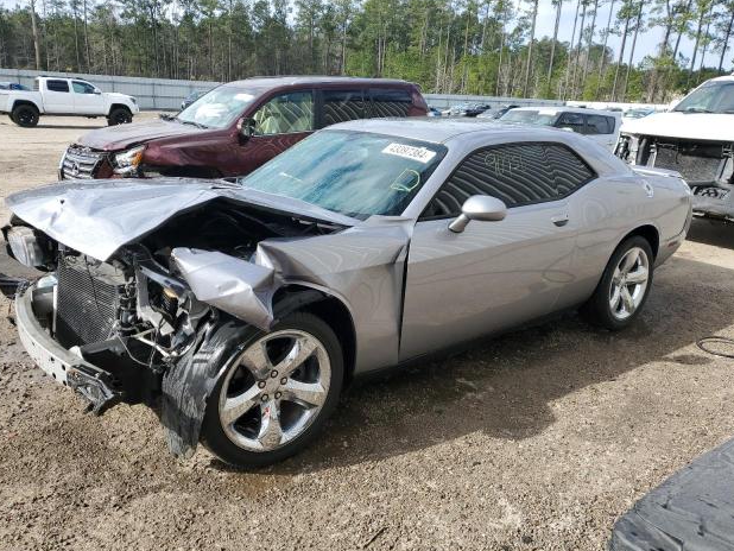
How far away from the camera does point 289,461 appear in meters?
2.97

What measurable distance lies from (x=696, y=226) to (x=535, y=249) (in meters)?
7.24

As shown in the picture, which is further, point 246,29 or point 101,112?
point 246,29

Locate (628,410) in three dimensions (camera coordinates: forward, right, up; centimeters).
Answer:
(366, 156, -80)

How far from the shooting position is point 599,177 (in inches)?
176

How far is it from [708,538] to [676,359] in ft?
10.7

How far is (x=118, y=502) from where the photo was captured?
8.67 ft

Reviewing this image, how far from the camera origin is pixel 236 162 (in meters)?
7.21

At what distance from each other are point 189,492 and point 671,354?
3.51m

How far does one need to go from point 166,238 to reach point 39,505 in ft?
4.48

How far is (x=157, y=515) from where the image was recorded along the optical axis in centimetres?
258

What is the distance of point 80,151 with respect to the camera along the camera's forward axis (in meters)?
7.29

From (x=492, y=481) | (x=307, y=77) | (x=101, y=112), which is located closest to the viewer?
(x=492, y=481)

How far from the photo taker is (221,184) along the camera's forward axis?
398 centimetres

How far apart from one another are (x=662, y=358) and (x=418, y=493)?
253 centimetres

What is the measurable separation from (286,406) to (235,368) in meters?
0.47

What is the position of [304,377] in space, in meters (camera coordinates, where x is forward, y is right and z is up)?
(3.02, -0.31, -0.50)

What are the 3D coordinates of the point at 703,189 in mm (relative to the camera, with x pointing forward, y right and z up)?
(7841, 4288, 1096)

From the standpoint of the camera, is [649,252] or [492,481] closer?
[492,481]

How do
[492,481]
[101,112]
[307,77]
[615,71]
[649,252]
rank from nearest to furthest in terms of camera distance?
1. [492,481]
2. [649,252]
3. [307,77]
4. [101,112]
5. [615,71]

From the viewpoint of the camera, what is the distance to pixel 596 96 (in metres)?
67.9

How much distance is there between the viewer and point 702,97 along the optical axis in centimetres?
900

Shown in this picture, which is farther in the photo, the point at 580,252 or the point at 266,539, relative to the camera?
the point at 580,252
